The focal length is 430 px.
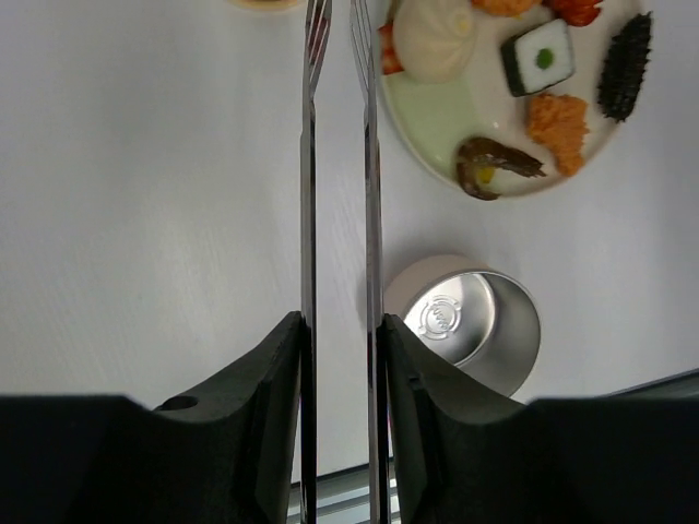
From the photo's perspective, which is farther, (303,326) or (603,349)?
(603,349)

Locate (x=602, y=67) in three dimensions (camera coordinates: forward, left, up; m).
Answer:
(0.329, -0.196, 0.156)

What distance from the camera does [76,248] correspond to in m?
0.302

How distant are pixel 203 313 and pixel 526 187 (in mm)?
276

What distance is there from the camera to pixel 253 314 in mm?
337

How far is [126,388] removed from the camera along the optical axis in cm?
33.3

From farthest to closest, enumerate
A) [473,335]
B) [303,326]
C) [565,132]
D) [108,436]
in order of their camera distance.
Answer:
1. [473,335]
2. [565,132]
3. [303,326]
4. [108,436]

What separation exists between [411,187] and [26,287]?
293mm

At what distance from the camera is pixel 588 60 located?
32.6 cm

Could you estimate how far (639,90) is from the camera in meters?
0.314

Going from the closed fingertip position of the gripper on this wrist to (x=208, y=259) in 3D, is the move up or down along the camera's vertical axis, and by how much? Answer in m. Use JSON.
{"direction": "up", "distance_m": 0.024}

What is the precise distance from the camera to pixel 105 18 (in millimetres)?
272

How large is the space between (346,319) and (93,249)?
19.6 cm

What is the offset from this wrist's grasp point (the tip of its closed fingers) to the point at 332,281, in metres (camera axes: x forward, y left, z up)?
(0.193, 0.013, 0.007)

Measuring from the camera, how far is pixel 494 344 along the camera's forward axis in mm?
359

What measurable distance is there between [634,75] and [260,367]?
35.4 centimetres

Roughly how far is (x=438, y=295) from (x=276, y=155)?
0.556ft

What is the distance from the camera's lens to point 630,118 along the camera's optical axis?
13.89 inches

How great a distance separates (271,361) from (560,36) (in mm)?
316

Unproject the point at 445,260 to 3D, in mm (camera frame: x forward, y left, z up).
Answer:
(327, -72, 4)

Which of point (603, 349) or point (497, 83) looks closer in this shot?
point (497, 83)

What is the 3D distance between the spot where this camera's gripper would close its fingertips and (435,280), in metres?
0.155

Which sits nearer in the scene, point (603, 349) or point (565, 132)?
point (565, 132)

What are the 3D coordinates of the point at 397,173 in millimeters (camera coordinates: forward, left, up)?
(330, -35, 72)

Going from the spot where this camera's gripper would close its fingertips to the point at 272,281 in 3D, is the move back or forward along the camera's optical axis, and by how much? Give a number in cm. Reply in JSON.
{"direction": "forward", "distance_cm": 18.4}

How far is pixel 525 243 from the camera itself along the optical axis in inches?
14.35

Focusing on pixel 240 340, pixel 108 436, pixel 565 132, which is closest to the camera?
pixel 108 436
